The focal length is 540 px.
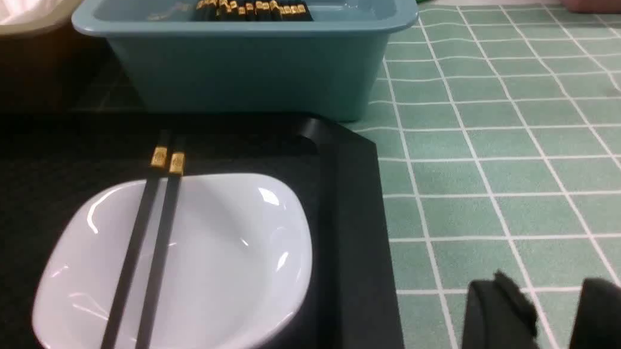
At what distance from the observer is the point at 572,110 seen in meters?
0.42

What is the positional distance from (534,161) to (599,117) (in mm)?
87

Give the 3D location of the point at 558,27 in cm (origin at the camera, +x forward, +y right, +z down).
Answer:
(55.5, 25.8, -15.4)

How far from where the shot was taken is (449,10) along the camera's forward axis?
1.967ft

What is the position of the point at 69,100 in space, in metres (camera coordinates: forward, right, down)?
(0.439, -0.188, -0.058)

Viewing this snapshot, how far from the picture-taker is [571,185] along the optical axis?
1.149 ft

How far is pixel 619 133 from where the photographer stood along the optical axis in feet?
1.30

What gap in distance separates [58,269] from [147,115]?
17.0cm

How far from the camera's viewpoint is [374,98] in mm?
451

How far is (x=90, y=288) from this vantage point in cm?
26.8

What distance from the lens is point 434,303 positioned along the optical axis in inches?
11.03

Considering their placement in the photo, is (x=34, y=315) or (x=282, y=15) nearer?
(x=34, y=315)

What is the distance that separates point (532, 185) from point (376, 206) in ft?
0.42

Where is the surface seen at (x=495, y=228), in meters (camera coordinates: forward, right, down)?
(0.321, 0.112, 0.033)

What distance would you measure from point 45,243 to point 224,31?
6.51 inches

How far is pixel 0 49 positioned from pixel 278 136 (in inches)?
7.65

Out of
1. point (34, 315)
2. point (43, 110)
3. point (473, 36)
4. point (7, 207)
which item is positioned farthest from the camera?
point (473, 36)

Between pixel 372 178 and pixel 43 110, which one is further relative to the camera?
pixel 43 110

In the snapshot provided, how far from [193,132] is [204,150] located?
0.080ft

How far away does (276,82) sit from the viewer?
15.49 inches

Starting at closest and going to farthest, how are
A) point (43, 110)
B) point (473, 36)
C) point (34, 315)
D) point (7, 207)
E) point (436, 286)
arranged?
point (34, 315), point (436, 286), point (7, 207), point (43, 110), point (473, 36)

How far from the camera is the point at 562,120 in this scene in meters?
0.41

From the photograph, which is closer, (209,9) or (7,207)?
(7,207)
